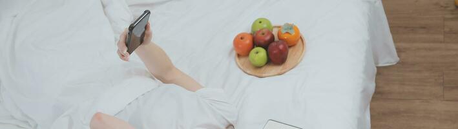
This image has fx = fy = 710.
What's the minimum gripper opening that fits around the round wooden tray seen at (x=270, y=66)?
Answer:
Approximately 0.8 feet.
Camera distance of the round wooden tray seen at (x=270, y=66)?
Answer:
Approximately 8.3 feet.
Longest visible extent of the black smartphone seen at (x=137, y=32)?
Answer:
Approximately 0.5 feet.
Tell me how far it is between the black smartphone seen at (x=137, y=32) and the round wooden tray seen at (x=270, y=66).
Answer:
Approximately 1.7 feet.
